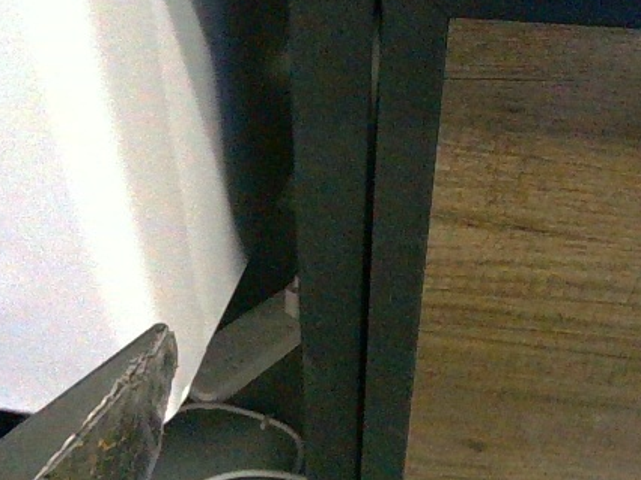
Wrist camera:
**Question:** Tell me if the spot at (53,71) is farther away than the spot at (467,131).
**Answer:** no

**Question:** the depth at the spot at (345,24)?
**Answer:** about 246 millimetres

**Question:** I'm trying to figure out if the spot at (628,334) or the spot at (449,101) is closer to the camera. Which?
**Answer:** the spot at (449,101)

**Question:** So how far away from us is the spot at (593,387) in this picture?
**Answer:** about 365 millimetres

**Question:** Tell me the distance between the camera and the spot at (620,18).
**Answer:** about 229 millimetres

**Question:** Now find how far the spot at (593,387) is from the spot at (345,24).
**Answer:** about 269 millimetres

**Question:** Let me check the distance from the spot at (620,18) to the spot at (628,334).
**Answer:** about 189 millimetres

